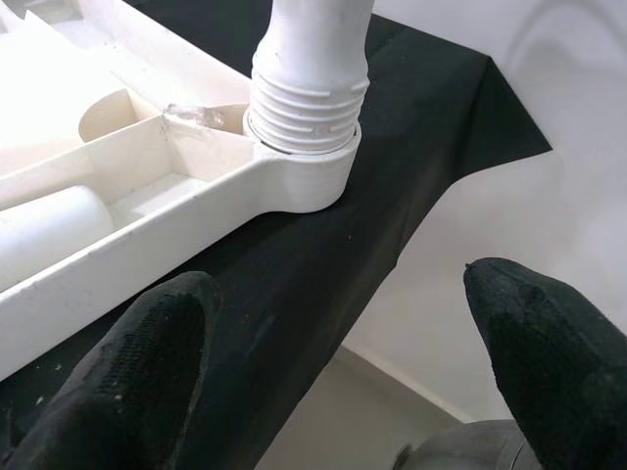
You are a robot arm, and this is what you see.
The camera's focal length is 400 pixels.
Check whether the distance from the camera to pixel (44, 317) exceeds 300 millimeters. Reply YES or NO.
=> NO
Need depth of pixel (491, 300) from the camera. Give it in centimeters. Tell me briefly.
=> The depth of pixel (491, 300) is 8.7 centimeters.
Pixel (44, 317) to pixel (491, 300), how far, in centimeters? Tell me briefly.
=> The distance of pixel (44, 317) from pixel (491, 300) is about 14.2 centimeters.
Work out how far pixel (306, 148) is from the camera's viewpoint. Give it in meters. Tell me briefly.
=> The distance between the lens and pixel (306, 148) is 0.192 meters.
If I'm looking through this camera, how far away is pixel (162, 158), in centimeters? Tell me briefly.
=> From where the picture was taken, pixel (162, 158) is about 21.0 centimeters away.
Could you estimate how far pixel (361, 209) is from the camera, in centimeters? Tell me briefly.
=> Seen from the camera, pixel (361, 209) lies at a depth of 23.9 centimeters.
